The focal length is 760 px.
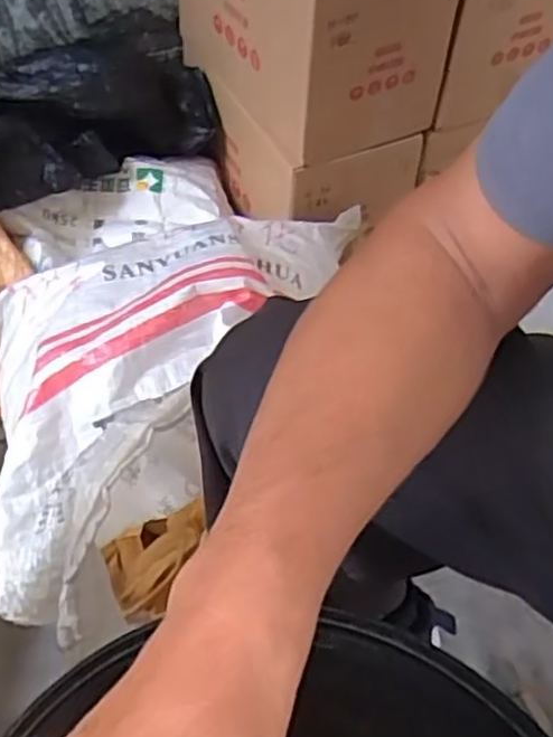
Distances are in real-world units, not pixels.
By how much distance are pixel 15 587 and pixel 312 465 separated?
415mm

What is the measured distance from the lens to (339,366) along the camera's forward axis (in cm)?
32.4

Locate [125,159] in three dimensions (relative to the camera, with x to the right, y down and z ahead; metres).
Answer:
(-0.220, -0.306, 1.074)

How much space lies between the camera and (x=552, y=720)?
78.8cm

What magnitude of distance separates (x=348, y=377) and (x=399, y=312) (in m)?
0.041

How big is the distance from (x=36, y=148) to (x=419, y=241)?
0.758 meters

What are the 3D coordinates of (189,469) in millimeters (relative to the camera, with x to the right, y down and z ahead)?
(-79, 88, 702)

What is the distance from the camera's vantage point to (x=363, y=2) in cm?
80.4

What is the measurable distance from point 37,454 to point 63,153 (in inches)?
18.49

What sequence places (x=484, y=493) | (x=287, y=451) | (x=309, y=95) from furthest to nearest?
(x=309, y=95) → (x=484, y=493) → (x=287, y=451)

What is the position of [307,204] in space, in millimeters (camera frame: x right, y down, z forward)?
(40, -218, 994)

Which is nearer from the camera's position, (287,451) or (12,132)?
(287,451)

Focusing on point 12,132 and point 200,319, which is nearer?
point 200,319

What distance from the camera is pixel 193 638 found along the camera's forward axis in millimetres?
247

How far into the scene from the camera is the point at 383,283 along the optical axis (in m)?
0.346

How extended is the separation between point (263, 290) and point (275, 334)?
34.4 centimetres

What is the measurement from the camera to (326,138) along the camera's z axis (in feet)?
2.998

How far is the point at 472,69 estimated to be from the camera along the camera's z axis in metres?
0.951

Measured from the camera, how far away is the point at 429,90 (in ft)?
3.073

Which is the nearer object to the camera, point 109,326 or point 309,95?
point 109,326

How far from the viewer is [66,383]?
2.405ft

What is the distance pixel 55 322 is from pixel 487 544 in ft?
1.684

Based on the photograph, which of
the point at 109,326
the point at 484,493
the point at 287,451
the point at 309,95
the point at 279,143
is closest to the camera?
the point at 287,451
